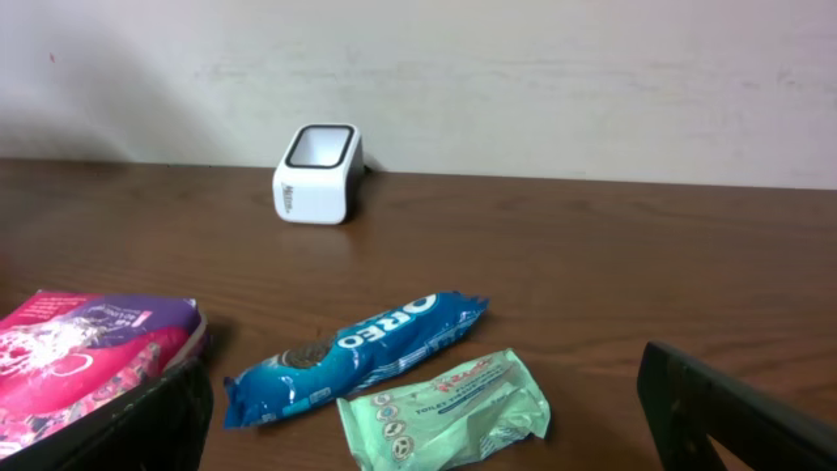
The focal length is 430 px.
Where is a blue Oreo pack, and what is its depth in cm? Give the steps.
Position in the image: (323, 370)
Edges: (229, 407), (487, 305)
Apparent span = √((487 - 229)² + (407 - 305)²) = 277 px
True span ≈ 19.0 cm
Distance from the camera = focal length × true span / apparent span = 430 × 19.0 / 277 = 29.5 cm
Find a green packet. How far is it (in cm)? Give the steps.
Position in the image: (428, 425)
Edges: (349, 448), (540, 390)
Apparent span = √((540 - 349)² + (448 - 390)²) = 200 px
True span ≈ 11.6 cm
Distance from the camera = focal length × true span / apparent span = 430 × 11.6 / 200 = 24.9 cm
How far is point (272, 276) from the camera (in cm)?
41.5
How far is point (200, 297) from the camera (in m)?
0.391
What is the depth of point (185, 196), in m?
0.584
